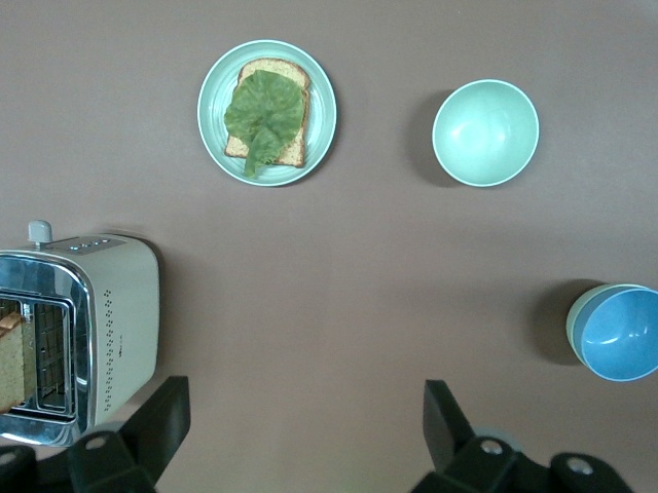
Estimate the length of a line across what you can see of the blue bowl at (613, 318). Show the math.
True span ~ 13.5 cm
Edges: (612, 285), (612, 380)
Span in the image = 380 - 285 = 95 px
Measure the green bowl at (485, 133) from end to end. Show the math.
True span ~ 13.6 cm
Edges: (485, 79), (485, 186)
Span in the image = 186 - 79 = 107 px
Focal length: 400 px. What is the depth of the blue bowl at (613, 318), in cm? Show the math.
Depth = focal length * true span / span in the image = 400 * 13.5 / 95 = 56.8 cm
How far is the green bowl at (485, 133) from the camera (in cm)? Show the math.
Depth = focal length * true span / span in the image = 400 * 13.6 / 107 = 50.8 cm
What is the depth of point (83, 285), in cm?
46.2
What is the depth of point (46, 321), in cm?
49.2
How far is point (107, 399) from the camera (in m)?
0.523
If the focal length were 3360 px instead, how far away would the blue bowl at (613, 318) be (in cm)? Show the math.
Depth = focal length * true span / span in the image = 3360 * 13.5 / 95 = 477.5 cm
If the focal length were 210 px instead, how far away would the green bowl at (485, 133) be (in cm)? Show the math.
Depth = focal length * true span / span in the image = 210 * 13.6 / 107 = 26.7 cm
